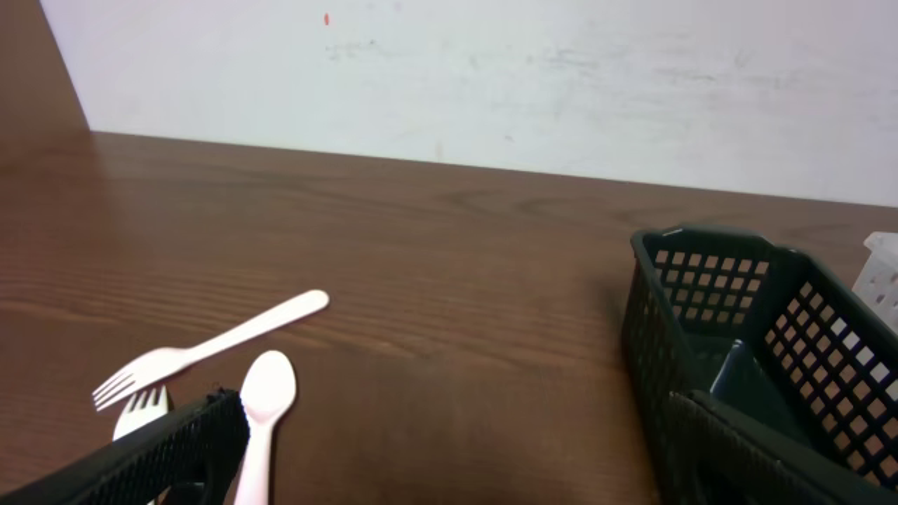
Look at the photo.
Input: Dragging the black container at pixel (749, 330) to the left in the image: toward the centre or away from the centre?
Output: toward the centre
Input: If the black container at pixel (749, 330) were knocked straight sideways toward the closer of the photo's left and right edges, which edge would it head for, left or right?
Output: right
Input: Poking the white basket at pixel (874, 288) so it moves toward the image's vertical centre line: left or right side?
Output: right
